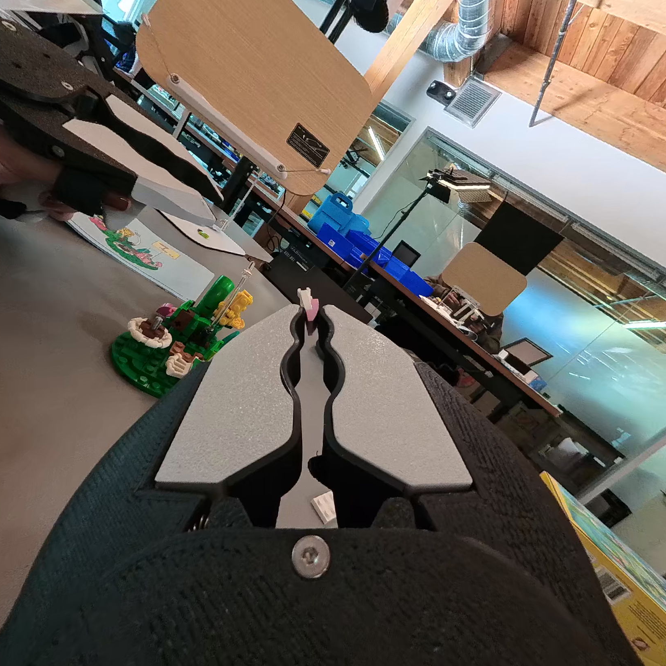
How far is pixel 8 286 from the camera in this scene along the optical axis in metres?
0.184

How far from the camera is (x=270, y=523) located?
18.1cm

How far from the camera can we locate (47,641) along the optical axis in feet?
0.132

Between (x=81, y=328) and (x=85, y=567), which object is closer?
(x=85, y=567)

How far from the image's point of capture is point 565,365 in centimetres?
349.7

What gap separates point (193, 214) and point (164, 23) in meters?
0.464

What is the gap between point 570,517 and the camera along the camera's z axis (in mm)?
408

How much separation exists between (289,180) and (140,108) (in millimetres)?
359

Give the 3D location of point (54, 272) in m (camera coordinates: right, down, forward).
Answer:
(-0.200, -0.043, 0.221)

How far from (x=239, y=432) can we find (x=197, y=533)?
24mm

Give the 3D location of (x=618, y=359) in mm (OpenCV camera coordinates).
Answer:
(2713, 253, 3349)

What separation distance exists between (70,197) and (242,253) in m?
0.436

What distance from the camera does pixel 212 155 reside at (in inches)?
89.57

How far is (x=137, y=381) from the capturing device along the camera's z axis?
19.0cm

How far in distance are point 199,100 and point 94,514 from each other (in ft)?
1.909

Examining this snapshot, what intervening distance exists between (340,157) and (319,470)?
0.539 m

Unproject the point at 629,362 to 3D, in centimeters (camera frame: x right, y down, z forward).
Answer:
(279.4, 28.1, 331.9)

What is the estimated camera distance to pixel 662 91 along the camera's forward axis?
9.689 ft

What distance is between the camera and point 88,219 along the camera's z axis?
0.303 meters

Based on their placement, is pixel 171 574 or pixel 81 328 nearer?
pixel 171 574
